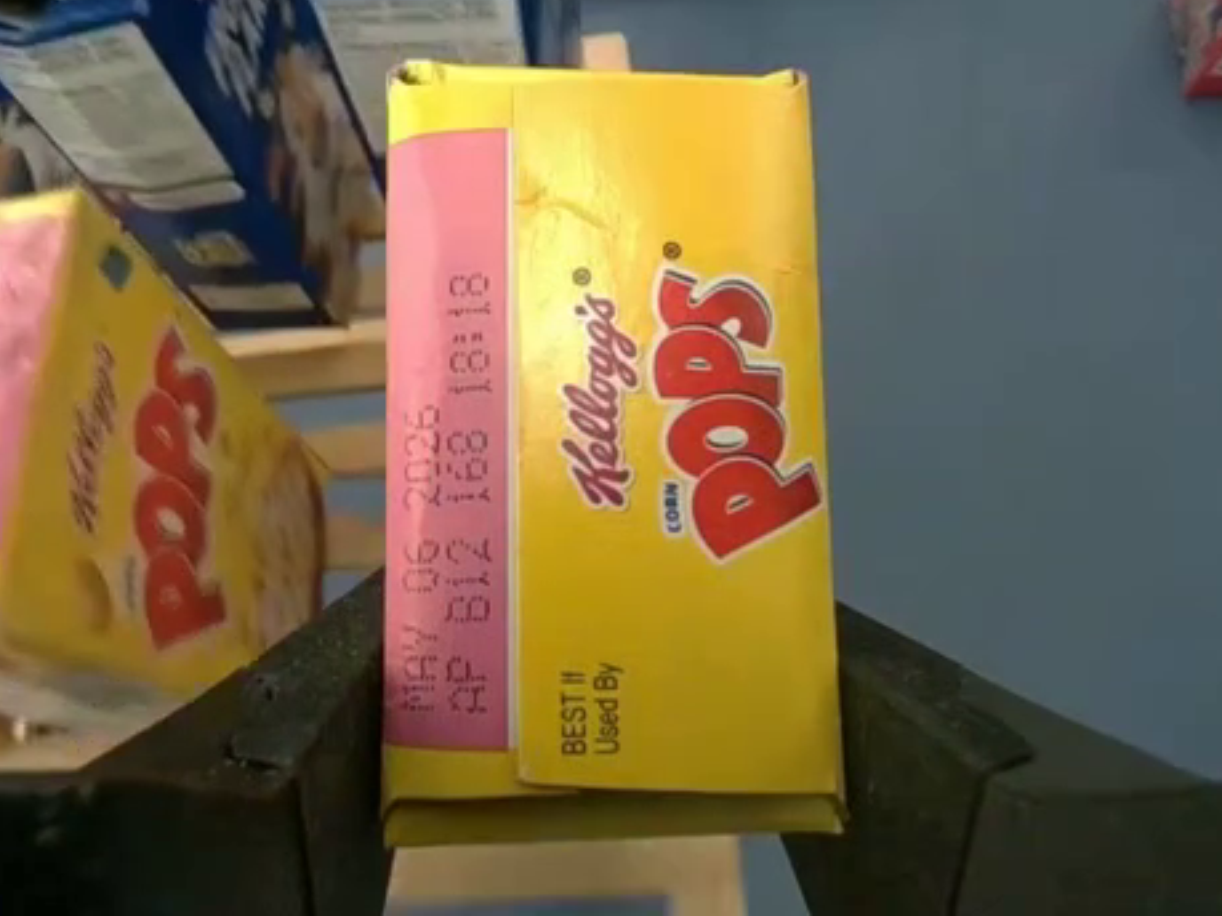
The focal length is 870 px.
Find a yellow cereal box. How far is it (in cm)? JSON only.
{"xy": [592, 451], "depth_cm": 7.1}
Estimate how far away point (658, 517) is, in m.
0.071
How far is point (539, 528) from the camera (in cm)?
7.0
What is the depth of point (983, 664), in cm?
35.1
